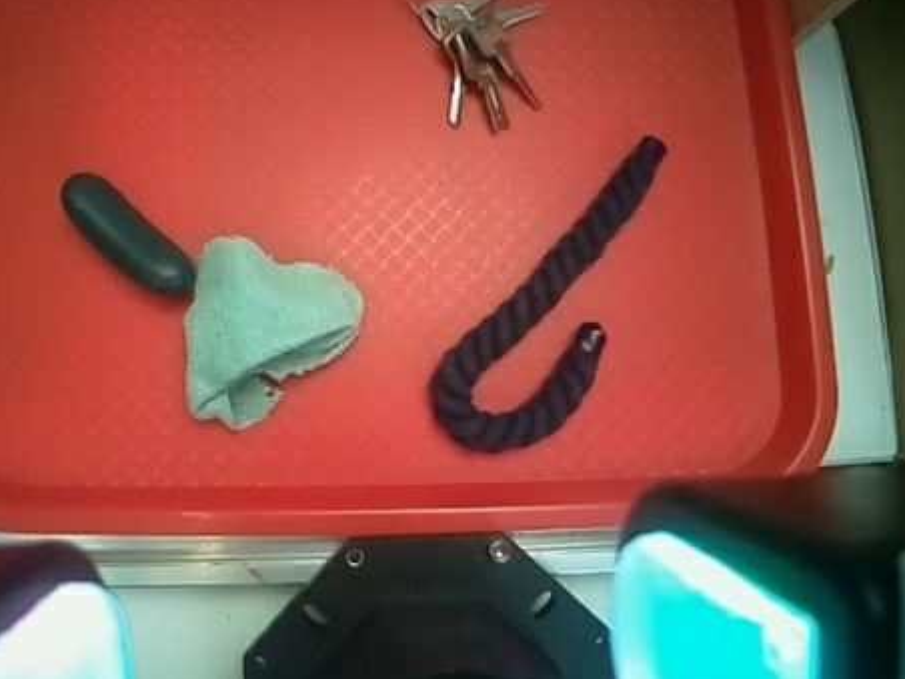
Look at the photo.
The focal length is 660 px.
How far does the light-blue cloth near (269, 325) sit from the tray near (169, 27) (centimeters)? 15.4 centimeters
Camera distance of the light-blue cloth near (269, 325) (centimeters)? 25.9 centimeters
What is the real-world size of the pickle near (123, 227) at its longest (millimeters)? 71 millimeters
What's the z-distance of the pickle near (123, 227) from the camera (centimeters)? 27.5 centimeters
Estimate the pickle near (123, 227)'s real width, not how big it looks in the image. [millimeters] 23 millimeters
